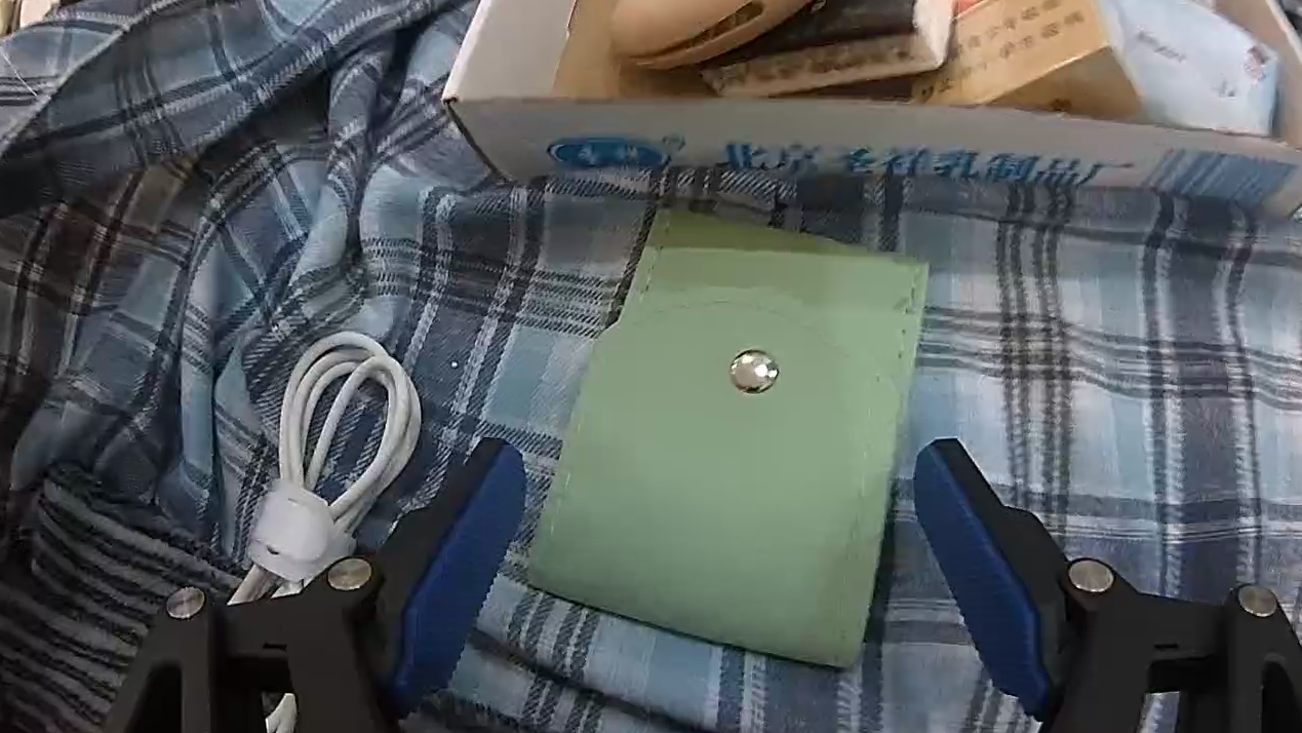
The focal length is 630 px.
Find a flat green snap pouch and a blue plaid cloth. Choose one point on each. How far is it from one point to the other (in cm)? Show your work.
Flat green snap pouch: pixel (751, 429), depth ≈ 13.1 cm
Blue plaid cloth: pixel (1182, 409), depth ≈ 12.3 cm
Offset across the image ≈ 10.8 cm
Depth offset = 13.1 − 12.3 = 0.8 cm
Distance = √(offset across the image² + depth offset²) = √(10.8² + 0.8²) = 10.8 cm
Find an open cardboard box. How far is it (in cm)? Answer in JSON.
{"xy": [884, 162], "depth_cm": 14.1}
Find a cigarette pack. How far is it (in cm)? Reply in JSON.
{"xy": [1028, 8], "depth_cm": 12.6}
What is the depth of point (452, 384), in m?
0.150
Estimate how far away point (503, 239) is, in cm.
16.1
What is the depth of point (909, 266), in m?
0.148
